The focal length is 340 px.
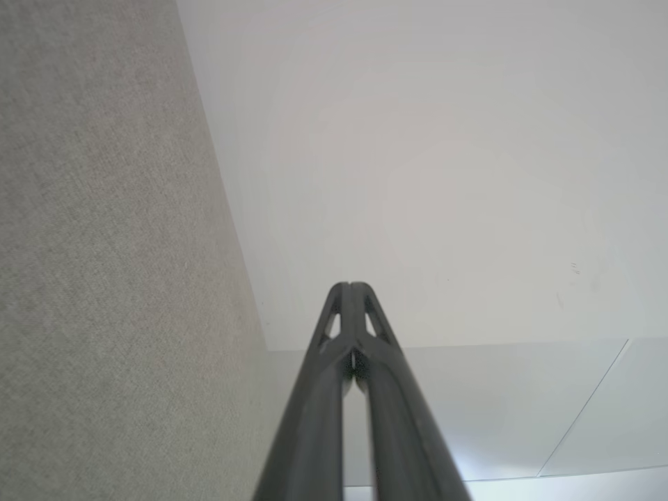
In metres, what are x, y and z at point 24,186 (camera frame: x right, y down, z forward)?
(-0.139, -0.029, 0.155)

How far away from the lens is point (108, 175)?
0.686ft

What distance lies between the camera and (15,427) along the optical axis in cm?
15.2

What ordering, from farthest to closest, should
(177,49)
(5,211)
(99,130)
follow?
(177,49), (99,130), (5,211)

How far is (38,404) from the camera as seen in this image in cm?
16.3

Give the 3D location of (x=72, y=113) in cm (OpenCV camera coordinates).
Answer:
(-13.9, -7.3, 18.3)

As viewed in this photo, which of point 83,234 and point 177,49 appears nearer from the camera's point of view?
point 83,234

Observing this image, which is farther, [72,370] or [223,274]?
[223,274]

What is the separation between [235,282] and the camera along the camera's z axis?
0.433 metres

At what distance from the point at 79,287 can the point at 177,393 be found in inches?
5.26

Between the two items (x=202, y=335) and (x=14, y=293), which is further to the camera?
(x=202, y=335)

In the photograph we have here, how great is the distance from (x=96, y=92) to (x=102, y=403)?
180 mm

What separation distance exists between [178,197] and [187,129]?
2.82 inches

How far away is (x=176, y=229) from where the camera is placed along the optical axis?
0.941ft

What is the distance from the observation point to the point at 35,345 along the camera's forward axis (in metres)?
0.160

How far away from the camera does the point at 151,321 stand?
248mm

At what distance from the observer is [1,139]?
0.145 m

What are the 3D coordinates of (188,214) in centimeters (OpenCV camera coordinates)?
(-12.8, -3.2, 30.8)

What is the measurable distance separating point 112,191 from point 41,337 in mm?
91

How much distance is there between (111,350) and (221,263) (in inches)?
7.15

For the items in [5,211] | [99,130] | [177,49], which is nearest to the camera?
[5,211]

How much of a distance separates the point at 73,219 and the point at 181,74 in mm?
193

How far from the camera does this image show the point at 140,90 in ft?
0.811
